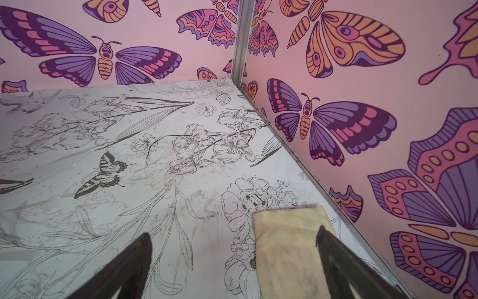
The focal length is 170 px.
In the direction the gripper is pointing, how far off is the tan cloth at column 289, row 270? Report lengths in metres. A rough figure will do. 0.07
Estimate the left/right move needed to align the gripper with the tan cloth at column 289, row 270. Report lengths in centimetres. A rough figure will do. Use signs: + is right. 7
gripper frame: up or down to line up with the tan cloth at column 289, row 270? down
